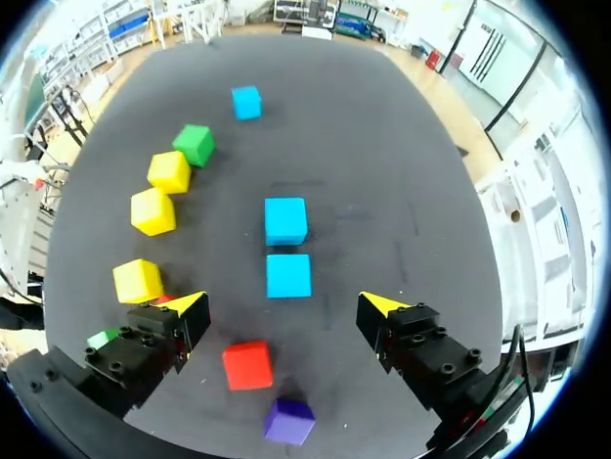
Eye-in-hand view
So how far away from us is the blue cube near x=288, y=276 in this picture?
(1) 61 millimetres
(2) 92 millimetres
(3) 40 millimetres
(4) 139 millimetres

(4) 139 millimetres

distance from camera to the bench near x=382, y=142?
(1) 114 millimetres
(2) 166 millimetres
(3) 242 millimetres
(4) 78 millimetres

(3) 242 millimetres

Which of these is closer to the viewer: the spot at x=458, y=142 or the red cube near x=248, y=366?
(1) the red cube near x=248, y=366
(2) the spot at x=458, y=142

(1) the red cube near x=248, y=366

